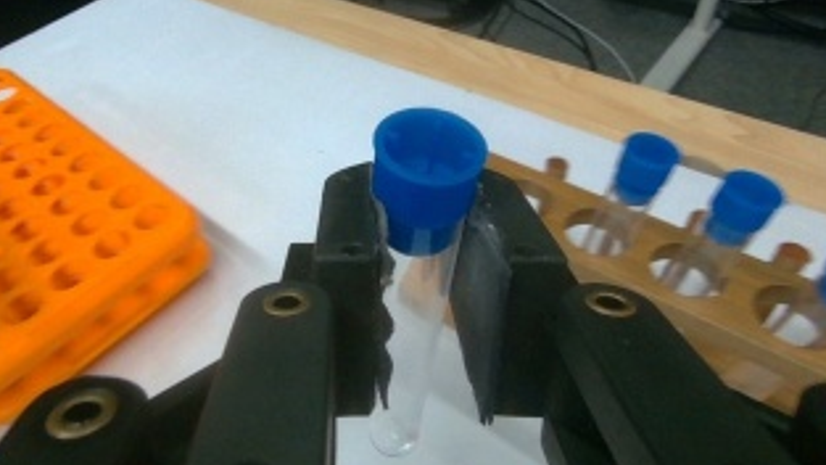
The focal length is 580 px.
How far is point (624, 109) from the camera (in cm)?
41.5
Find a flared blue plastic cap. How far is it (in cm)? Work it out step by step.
Position in the image: (647, 159)
Opposite edges: (621, 197), (661, 138)
Size in the image = sqrt((661 - 621)^2 + (197 - 138)^2) = 71 px
Real size: about 2.1 cm
Distance = focal length * real size / size in the image = 580 * 2.1 / 71 = 17.2 cm
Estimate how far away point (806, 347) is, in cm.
16.4
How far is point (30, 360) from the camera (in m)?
0.238
